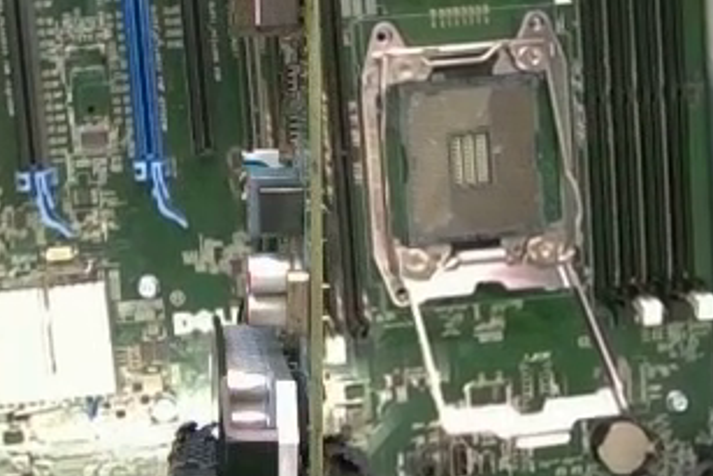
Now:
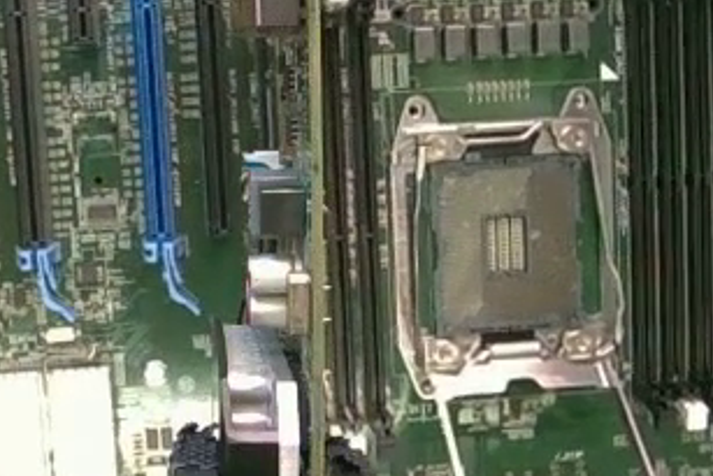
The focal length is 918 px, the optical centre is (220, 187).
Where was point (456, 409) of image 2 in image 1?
[429, 314]
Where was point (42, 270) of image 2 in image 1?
[41, 190]
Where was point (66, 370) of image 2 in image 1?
[65, 286]
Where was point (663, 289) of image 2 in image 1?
[618, 197]
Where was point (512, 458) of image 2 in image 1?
[483, 359]
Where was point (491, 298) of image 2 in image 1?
[459, 209]
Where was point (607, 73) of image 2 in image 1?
out of view
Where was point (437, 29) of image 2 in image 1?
out of view
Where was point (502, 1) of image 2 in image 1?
out of view
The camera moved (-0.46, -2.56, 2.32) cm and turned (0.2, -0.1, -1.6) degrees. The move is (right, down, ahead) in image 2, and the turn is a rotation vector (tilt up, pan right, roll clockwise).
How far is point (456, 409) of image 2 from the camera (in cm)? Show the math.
Same point in image 1: (429, 314)
Lens distortion: small
Without the rotation = (429, 314) rotated by (-0.2, 0.1, 1.6) degrees = (427, 323)
Parallax in y = 323 - 409 = -86 px
Pixels from centre = 323 - 187 = 136 px
Depth = (focal length × move down - pixels from centre × move ahead) / parallax = (918 × (-2.56) - 136 × 2.32) / (-86) = (-2350.08 - 315.52) / (-86) = -2665.6 / (-86) = 31.0 cm
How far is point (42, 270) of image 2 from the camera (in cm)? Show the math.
Same point in image 1: (41, 190)
Lens distortion: small
Without the rotation = (41, 190) rotated by (-0.2, 0.1, 1.6) degrees = (43, 188)
Parallax in y = 188 - 270 = -82 px
Pixels from centre = 188 - 187 = 1 px
Depth = (focal length × move down - pixels from centre × move ahead) / parallax = (918 × (-2.56) - 1 × 2.32) / (-82) = (-2350.08 - 2.32) / (-82) = -2352.4 / (-82) = 28.7 cm
